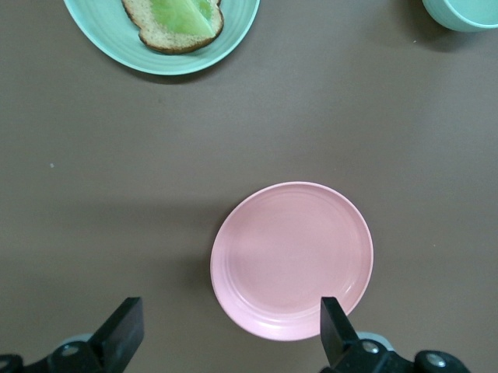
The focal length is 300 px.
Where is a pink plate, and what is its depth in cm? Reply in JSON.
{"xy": [292, 260], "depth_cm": 38.3}
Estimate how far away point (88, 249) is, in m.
0.351
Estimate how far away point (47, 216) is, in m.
0.340
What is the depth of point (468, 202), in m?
0.401
